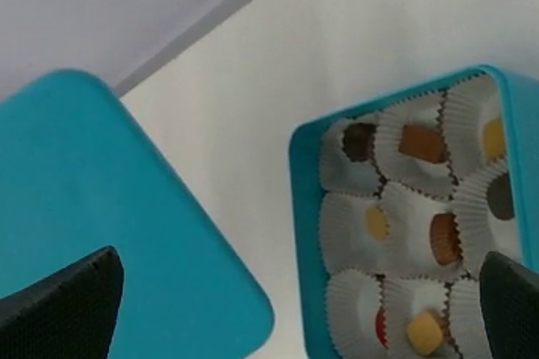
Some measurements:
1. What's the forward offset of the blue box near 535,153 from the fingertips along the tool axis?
15cm
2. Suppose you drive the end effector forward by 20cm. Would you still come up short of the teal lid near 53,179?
No
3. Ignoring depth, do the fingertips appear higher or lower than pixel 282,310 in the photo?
Higher
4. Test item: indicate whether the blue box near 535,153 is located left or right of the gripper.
Right
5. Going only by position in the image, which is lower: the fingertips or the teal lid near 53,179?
The fingertips
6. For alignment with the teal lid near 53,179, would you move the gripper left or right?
Left
